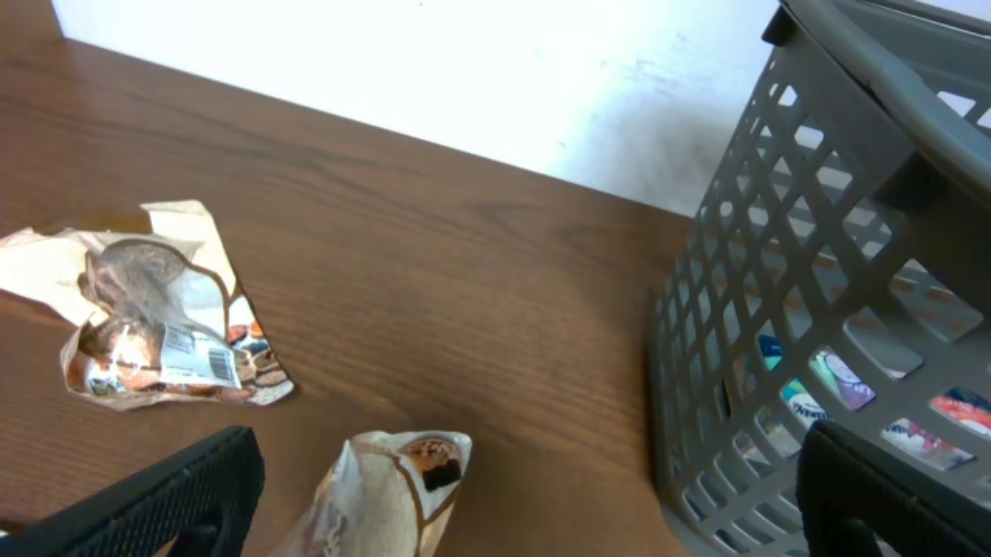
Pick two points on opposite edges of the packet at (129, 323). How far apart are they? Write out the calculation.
True size ≈ 12.9 cm
Edge pixels: (60, 358), (234, 273)
Size in the image = √((234 − 60)² + (358 − 273)²) = 194 px
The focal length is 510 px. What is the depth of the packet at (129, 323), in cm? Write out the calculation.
Distance = focal length × true size ÷ size in the image = 510 × 12.9 ÷ 194 = 33.9 cm
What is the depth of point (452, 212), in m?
0.516
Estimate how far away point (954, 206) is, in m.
0.144
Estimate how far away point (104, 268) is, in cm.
30.9
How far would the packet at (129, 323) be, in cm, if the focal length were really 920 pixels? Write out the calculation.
Distance = focal length × true size ÷ size in the image = 920 × 12.9 ÷ 194 = 61.2 cm
